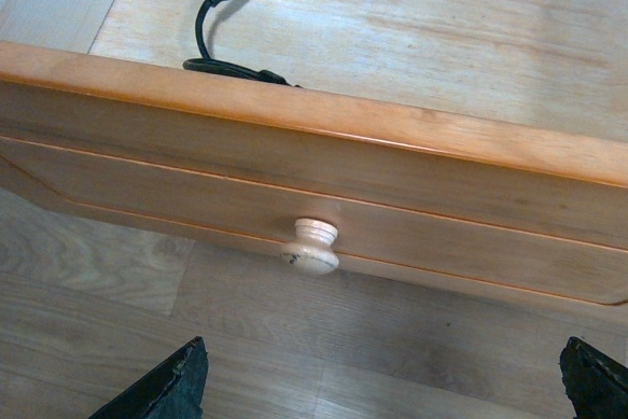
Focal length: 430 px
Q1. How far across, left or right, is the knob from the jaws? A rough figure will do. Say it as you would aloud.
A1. Left twenty-one millimetres.

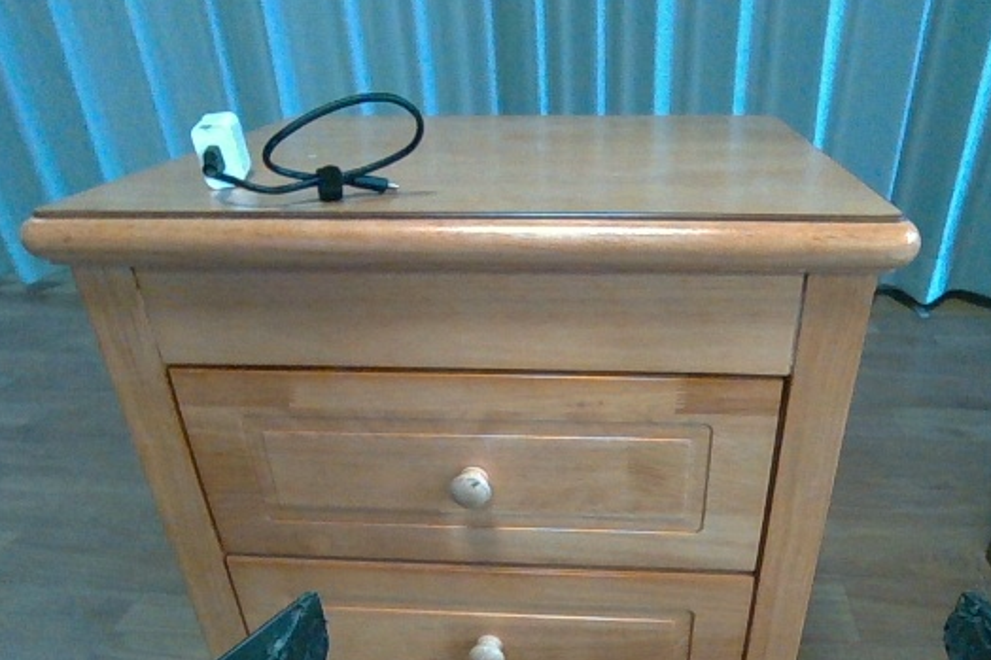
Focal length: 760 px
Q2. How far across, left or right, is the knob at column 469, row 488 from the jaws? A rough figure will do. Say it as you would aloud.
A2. Left sixty-five millimetres.

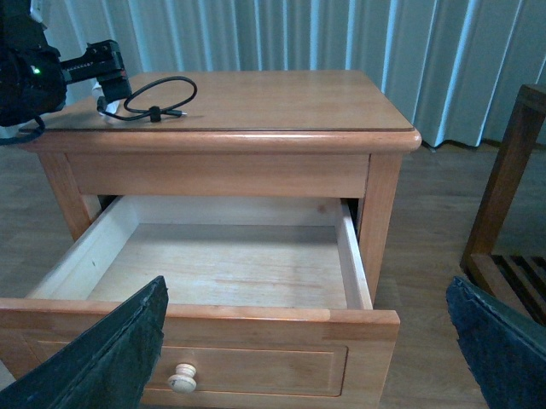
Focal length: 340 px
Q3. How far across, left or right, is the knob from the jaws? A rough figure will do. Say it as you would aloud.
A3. Left eighty-seven millimetres.

